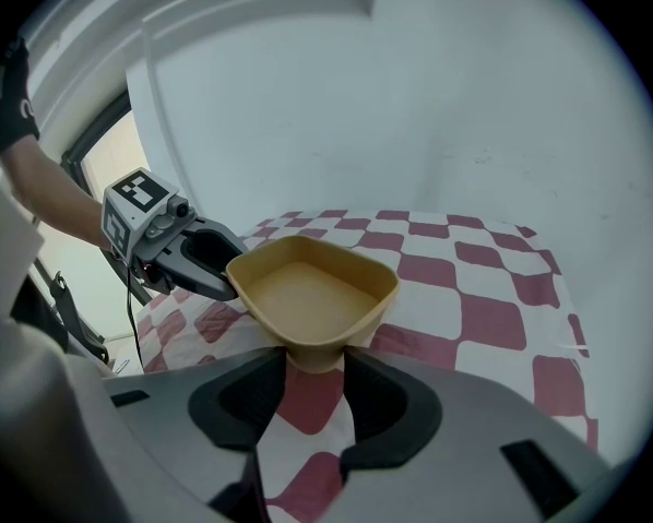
> Which of pixel 452,233 or pixel 245,189 is the shorter distance from the camera?
pixel 452,233
> Pixel 200,193 and the container at 312,295: which of them is farther from the lens?
pixel 200,193
> how far away is pixel 449,176 from the camera in this shot
approximately 476 mm
> From where this photo was taken, how far away is pixel 196,165?
approximately 489 mm
> pixel 462,235 vs pixel 177,345, which is further away
pixel 462,235
> Distance from pixel 245,189 to pixel 449,176?
approximately 777 mm
> Pixel 462,235 and pixel 452,233: distance?
approximately 21 mm
